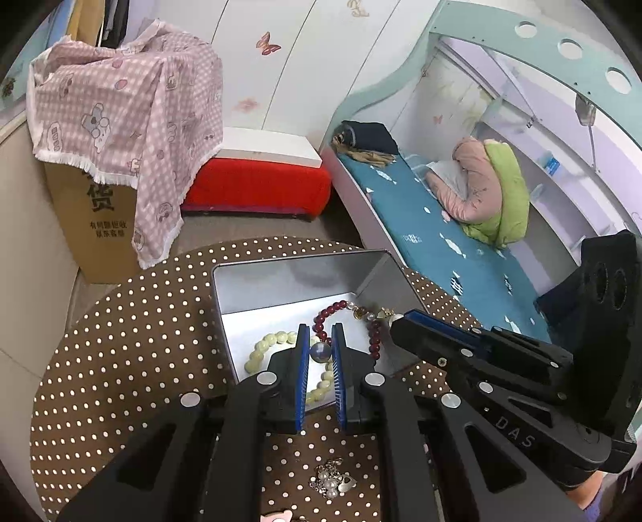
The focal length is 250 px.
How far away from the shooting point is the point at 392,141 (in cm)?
123.2

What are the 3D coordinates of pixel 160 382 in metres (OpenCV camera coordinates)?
(-0.115, 0.080, 0.135)

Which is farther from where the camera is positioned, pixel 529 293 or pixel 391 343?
pixel 529 293

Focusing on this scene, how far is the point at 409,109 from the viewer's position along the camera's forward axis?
1.305m

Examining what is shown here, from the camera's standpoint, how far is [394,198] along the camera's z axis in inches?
43.47

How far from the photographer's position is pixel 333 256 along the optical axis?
0.177m

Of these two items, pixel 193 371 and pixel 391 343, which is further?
pixel 391 343

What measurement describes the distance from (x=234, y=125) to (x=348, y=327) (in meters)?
1.343

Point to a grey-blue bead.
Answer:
[320,351]

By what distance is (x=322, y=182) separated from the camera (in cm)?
123.1

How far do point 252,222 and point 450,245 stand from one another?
100.4 centimetres

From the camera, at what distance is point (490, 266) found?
1114 millimetres

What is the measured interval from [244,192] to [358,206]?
547mm

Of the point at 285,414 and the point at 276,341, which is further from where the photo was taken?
the point at 276,341

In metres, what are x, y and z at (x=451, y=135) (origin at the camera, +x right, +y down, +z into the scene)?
(0.996, -1.030, 1.528)

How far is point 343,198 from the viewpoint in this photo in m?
1.215

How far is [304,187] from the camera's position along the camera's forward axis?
122.0 cm

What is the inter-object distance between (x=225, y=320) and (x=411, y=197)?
3.966 ft
